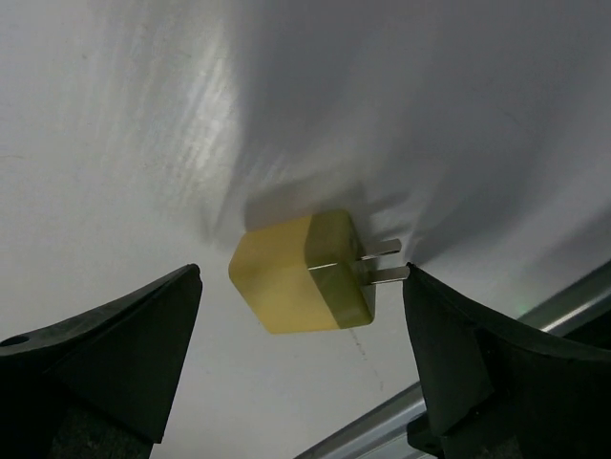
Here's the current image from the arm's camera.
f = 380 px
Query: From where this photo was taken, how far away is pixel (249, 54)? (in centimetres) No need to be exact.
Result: The camera is 11 cm from pixel (249, 54).
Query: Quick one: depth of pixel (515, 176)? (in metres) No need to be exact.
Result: Somewhere near 0.12 m.
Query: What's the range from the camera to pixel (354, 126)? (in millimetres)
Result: About 119 mm.
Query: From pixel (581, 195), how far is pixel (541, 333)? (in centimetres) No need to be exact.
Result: Roughly 7 cm in a straight line.
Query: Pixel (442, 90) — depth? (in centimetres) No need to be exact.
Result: Roughly 11 cm from the viewpoint.
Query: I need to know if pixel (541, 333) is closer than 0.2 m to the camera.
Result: yes
